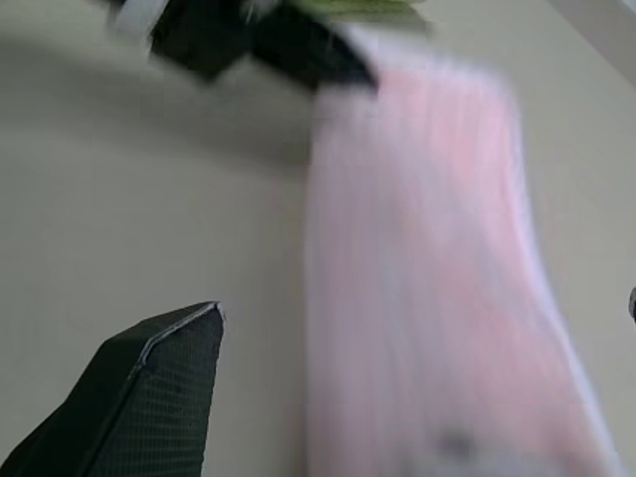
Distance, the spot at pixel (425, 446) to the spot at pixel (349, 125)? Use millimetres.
158 mm
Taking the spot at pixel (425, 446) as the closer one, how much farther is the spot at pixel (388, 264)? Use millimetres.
55 mm
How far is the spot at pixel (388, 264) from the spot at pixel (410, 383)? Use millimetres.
54 mm
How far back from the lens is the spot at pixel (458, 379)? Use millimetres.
198 mm
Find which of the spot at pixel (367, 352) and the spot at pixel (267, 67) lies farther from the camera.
The spot at pixel (267, 67)
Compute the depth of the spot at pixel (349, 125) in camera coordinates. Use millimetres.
281 mm
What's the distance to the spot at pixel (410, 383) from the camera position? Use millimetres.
193 mm
